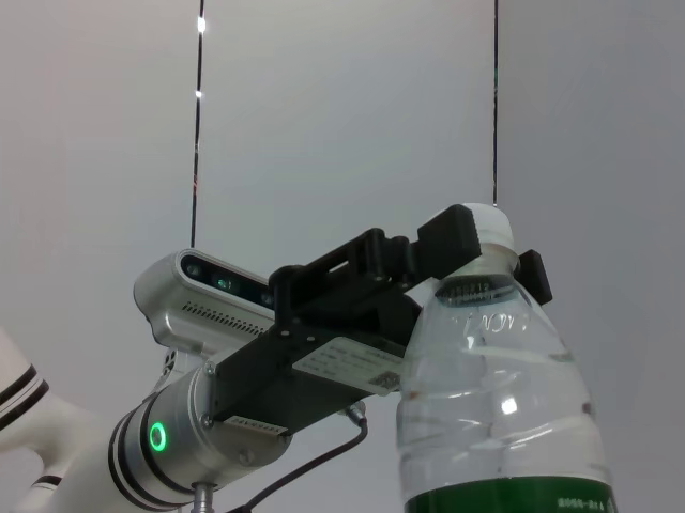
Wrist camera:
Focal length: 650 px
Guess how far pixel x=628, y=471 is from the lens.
0.642 m.

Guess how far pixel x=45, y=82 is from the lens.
0.747 m.

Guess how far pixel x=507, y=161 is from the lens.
0.882 m.

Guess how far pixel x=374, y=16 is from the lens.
0.871 m.

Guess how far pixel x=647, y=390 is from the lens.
0.622 m.

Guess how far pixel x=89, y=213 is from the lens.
0.749 m.

